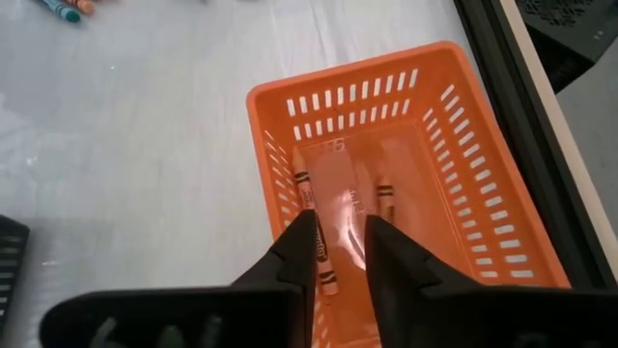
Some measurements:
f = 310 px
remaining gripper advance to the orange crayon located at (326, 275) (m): 0.05
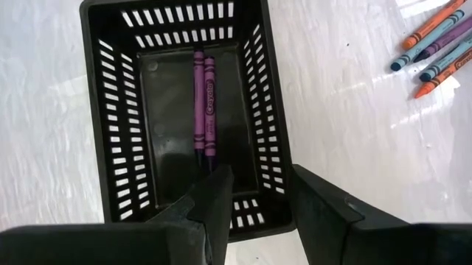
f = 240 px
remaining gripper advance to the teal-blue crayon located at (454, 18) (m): 0.14
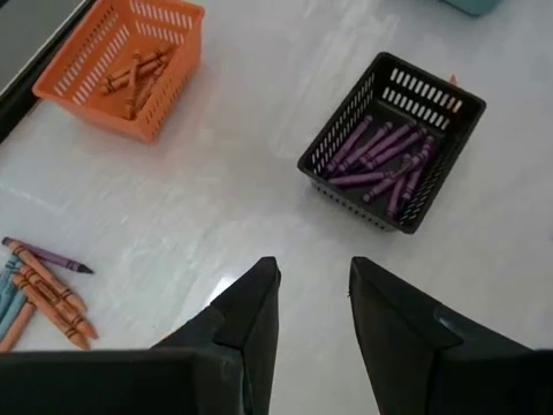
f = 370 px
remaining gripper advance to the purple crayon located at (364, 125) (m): 0.29
